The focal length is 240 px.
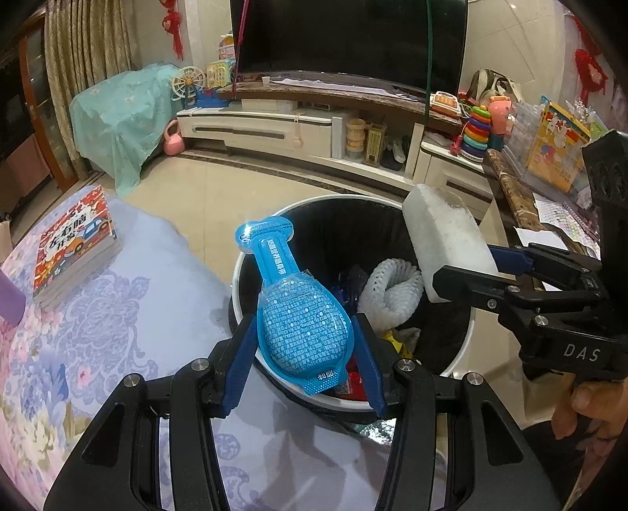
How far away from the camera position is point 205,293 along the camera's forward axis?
0.20 metres

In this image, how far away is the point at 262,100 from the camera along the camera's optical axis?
1.06 meters

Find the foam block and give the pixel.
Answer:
(443, 235)

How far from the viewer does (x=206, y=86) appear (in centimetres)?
124.6

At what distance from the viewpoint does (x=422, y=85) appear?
776 millimetres

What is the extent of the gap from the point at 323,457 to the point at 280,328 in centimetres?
10.2

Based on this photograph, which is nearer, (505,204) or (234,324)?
(234,324)

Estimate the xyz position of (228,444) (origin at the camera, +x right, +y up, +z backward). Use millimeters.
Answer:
(-50, -125, -122)

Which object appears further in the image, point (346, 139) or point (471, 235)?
point (346, 139)

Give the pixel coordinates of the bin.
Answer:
(251, 271)

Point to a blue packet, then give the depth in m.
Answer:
(292, 307), 0.113 m

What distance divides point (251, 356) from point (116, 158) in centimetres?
175.0

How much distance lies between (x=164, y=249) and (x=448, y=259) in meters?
0.27

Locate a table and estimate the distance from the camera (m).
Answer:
[117,314], 0.187 m

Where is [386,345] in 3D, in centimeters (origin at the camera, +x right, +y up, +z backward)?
(3.4, -3.6, -9.0)

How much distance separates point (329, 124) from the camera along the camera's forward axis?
0.99 meters

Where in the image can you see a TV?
[349,35]

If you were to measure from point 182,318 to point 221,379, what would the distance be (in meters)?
0.14

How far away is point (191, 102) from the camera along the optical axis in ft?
4.35

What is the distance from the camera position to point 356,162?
3.577ft

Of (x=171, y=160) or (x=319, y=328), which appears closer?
(x=319, y=328)

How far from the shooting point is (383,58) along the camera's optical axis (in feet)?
2.53

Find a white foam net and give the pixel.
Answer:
(387, 291)
